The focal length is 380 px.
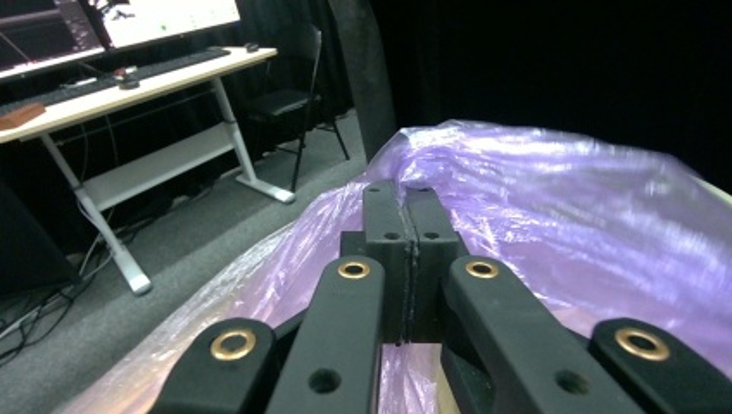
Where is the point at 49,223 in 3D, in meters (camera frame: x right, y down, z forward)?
(-1.323, 0.067, 1.550)

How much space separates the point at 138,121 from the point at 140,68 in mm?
301

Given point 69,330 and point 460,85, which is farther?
point 69,330

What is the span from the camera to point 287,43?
2016 millimetres

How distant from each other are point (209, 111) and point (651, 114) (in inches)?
75.28

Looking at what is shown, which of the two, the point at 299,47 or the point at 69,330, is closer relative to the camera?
the point at 69,330

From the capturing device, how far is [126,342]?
132.7 centimetres

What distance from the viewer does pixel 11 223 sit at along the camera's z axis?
1262 mm

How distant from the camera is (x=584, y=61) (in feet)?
2.845

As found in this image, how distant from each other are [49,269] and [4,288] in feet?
0.608

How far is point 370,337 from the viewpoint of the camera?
0.186ft

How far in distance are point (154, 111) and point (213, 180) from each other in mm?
538

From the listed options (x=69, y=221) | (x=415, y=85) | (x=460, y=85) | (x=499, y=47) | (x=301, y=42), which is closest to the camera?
(x=499, y=47)

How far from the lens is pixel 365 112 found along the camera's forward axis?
1.523 metres

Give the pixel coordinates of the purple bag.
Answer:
[553,214]

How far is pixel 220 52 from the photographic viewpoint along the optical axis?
163.5 cm

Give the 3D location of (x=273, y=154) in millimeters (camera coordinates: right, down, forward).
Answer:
(-604, -346, 2448)

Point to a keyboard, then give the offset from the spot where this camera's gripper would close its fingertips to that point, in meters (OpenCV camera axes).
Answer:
[171, 66], offset (-0.818, -0.594, 1.435)

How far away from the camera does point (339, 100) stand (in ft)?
8.786
